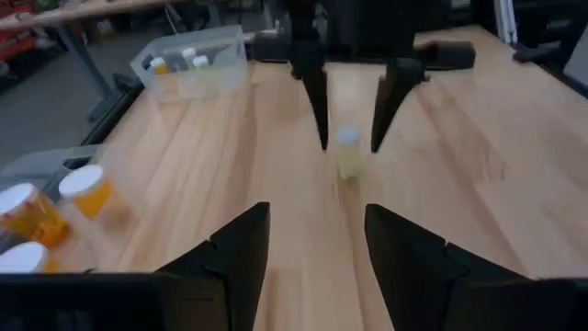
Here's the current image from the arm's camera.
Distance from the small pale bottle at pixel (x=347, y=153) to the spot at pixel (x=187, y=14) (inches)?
122.7
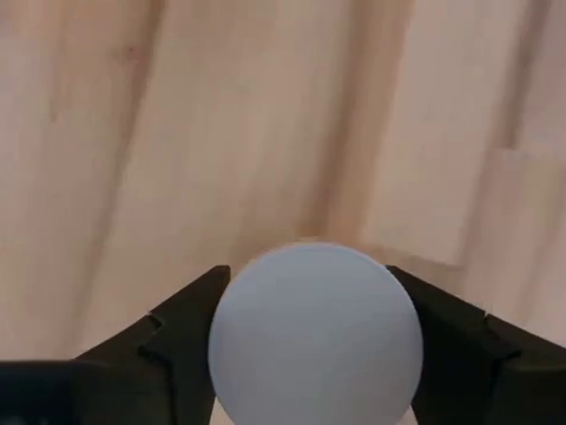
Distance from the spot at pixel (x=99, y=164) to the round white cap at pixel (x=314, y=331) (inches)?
4.2
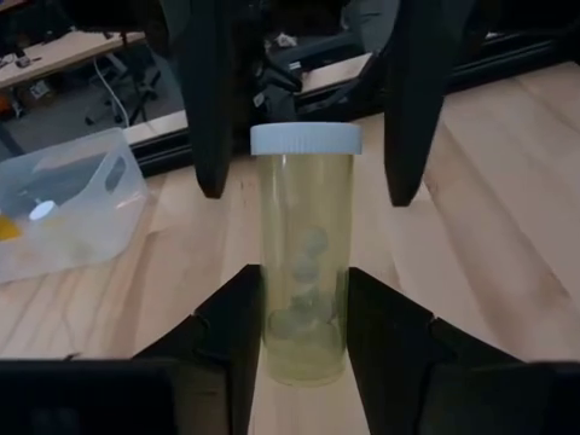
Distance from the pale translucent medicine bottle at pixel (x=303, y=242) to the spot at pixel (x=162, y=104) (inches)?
123.6
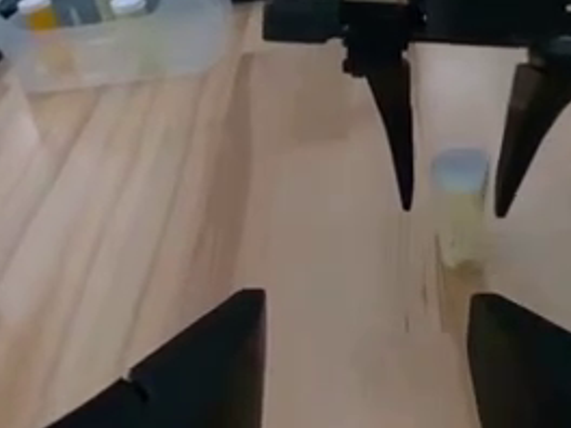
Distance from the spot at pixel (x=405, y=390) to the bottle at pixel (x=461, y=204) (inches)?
3.7
